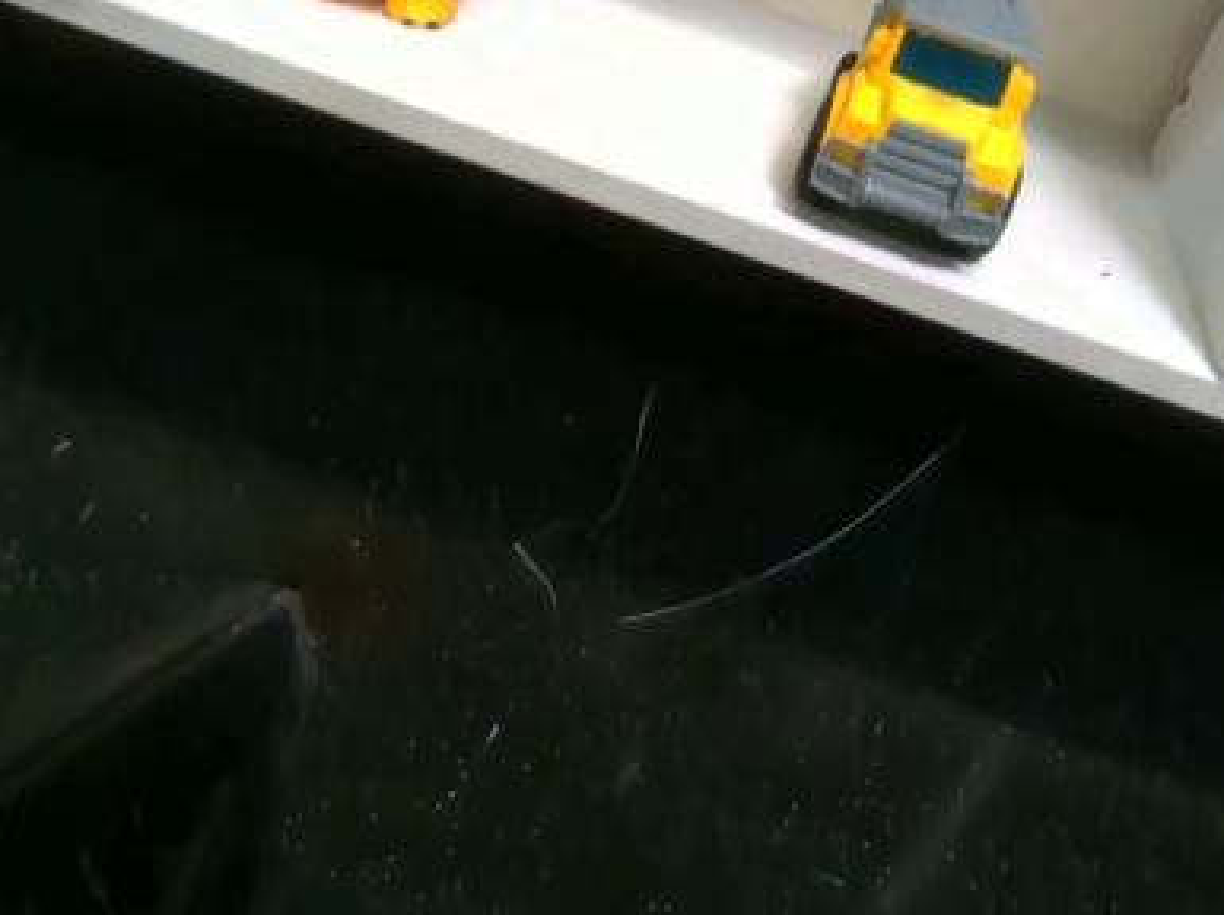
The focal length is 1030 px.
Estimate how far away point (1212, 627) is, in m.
0.351
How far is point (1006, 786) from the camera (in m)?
0.277
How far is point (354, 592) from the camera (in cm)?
27.2
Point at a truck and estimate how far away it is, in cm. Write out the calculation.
Position in the image: (914, 141)
Edges: (845, 64), (1021, 129)
Size in pixels = √((1021 − 845)² + (129 − 64)²) = 188 px
Actual size ≈ 5.4 cm
Depth = focal length × actual size / size in pixels = 1030 × 5.4 / 188 = 29.6 cm
